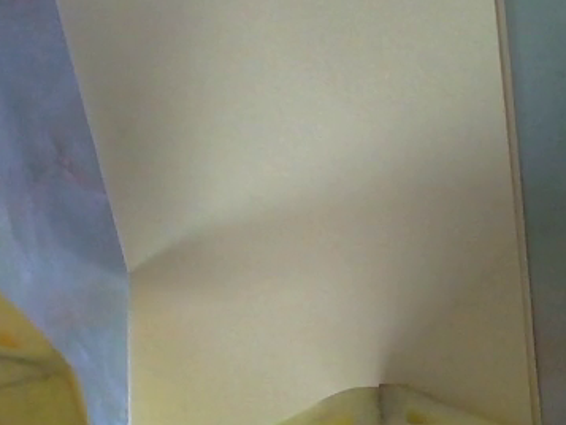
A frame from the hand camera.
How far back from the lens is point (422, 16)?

6.8 centimetres

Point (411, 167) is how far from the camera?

7.6 centimetres

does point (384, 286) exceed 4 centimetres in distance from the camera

yes

